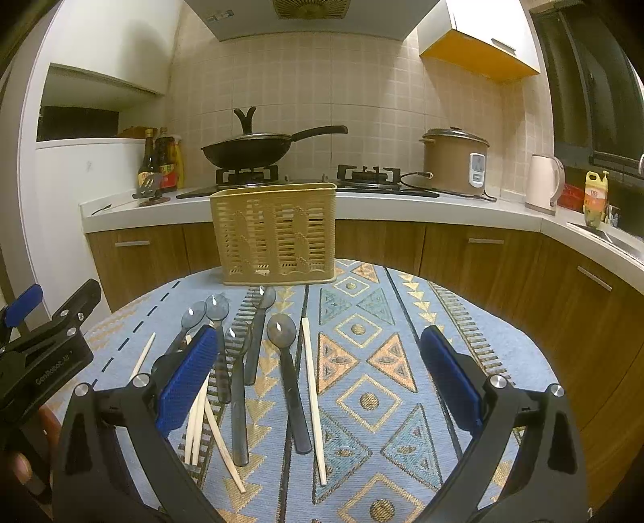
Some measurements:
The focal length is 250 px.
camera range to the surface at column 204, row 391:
0.190 m
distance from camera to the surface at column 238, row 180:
0.745 m
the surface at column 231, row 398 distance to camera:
0.188 m
